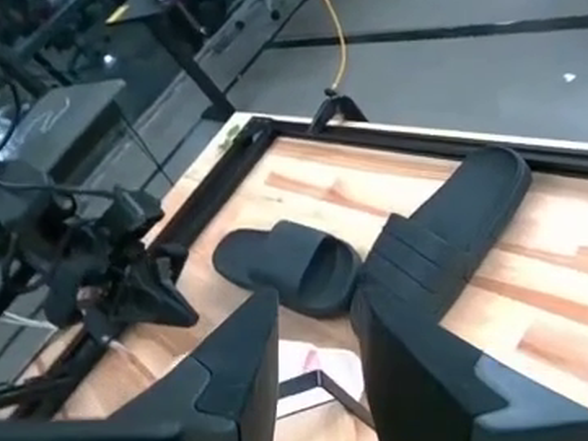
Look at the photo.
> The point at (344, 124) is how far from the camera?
Approximately 0.779 m.
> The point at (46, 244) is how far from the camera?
Approximately 0.508 m.
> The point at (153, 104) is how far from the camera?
Approximately 3.936 m.
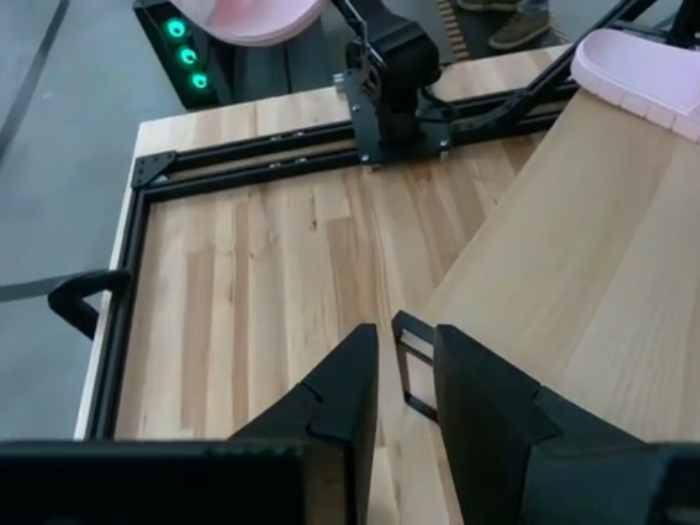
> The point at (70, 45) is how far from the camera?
Approximately 2.792 m.
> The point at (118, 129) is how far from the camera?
Approximately 2.264 m.
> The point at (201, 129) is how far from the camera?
Approximately 0.753 m.
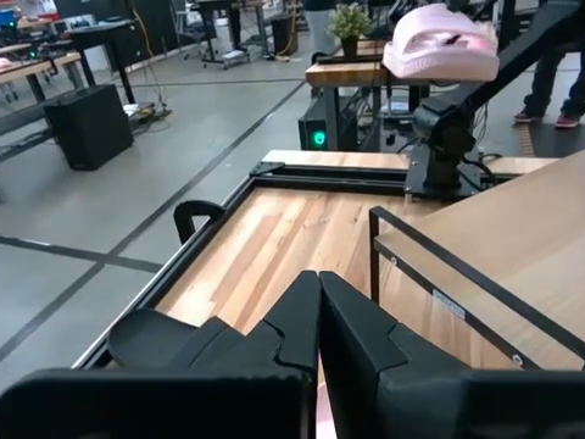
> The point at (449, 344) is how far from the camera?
Approximately 0.452 m.
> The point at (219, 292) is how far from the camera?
Approximately 0.573 m.
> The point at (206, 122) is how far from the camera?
Approximately 4.088 m.
